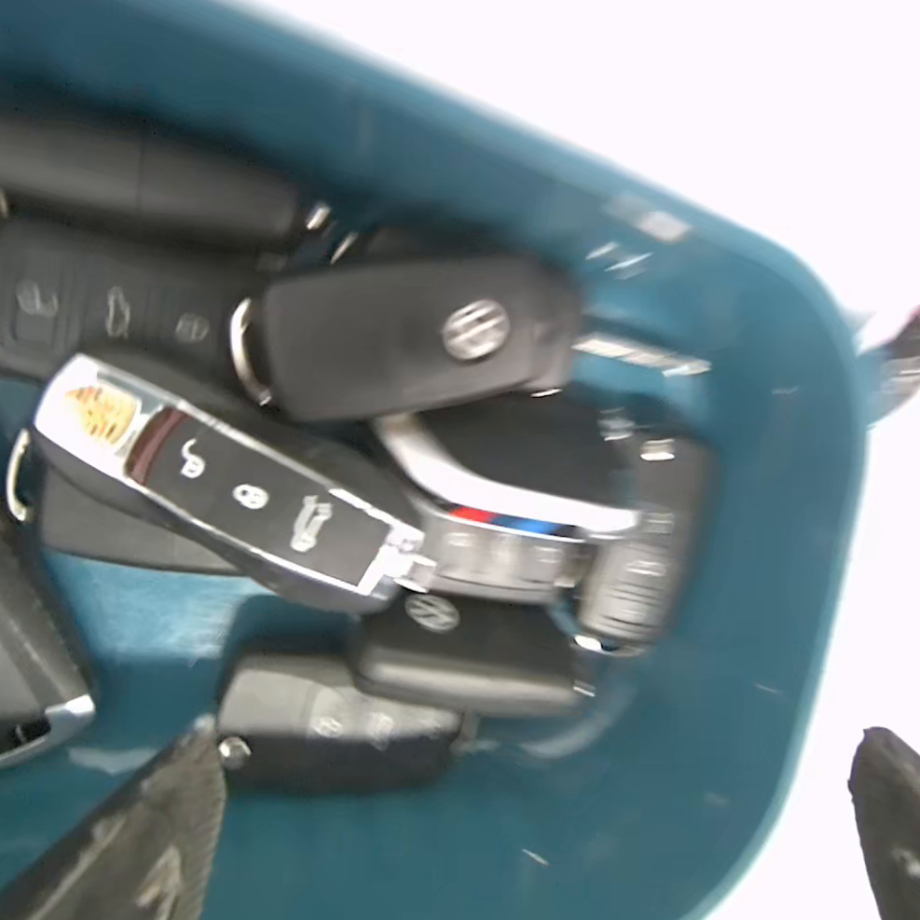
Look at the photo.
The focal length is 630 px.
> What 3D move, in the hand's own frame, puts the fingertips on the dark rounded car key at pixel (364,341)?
Left 0.034 m, up 0.038 m and forward 0.063 m
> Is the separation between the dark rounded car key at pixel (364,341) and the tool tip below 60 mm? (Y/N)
N
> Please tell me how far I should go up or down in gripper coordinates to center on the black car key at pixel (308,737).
Down 0.051 m
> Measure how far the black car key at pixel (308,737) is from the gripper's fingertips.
About 0.084 m
